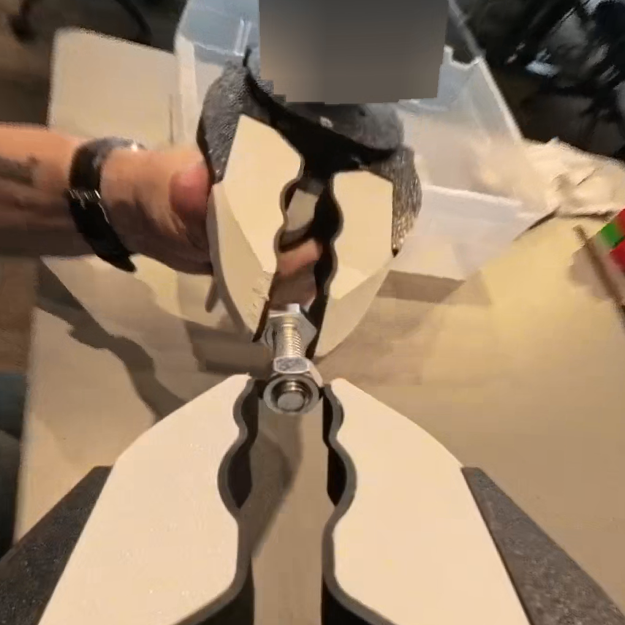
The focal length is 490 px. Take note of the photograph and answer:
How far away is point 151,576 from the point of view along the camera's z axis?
2.59 inches

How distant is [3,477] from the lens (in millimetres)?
403

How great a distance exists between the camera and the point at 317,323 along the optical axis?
16.7cm

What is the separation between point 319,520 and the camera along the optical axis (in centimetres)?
30.7

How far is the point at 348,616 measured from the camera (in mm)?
62

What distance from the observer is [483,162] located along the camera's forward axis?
529mm

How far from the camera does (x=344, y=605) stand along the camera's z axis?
6.2cm
